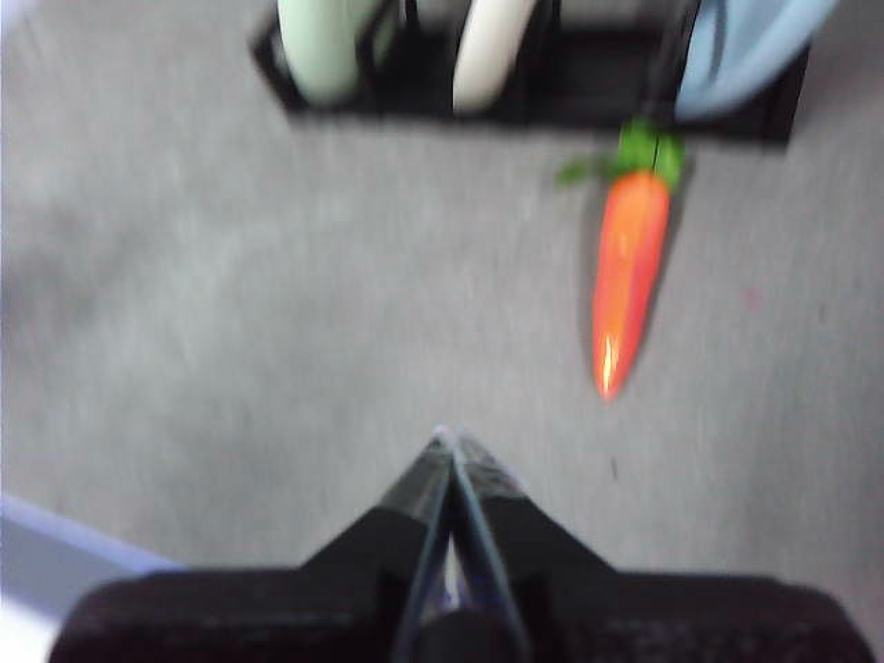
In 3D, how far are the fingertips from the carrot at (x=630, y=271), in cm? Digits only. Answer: 25.6
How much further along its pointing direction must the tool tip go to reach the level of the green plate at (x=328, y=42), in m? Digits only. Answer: 0.357
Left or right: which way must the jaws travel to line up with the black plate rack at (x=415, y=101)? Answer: left
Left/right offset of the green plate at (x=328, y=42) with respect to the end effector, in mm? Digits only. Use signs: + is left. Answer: 85
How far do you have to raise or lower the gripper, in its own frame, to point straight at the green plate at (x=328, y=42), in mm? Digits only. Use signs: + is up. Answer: 101
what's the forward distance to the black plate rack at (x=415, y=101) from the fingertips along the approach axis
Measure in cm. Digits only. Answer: 41.0
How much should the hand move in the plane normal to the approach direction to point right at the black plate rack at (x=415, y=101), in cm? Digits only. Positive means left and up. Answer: [2.9, 6.2]
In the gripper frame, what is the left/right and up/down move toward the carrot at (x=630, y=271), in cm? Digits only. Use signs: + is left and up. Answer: [-10.3, -2.7]
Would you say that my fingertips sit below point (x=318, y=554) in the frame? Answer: no
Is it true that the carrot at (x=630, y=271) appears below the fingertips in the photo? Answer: no
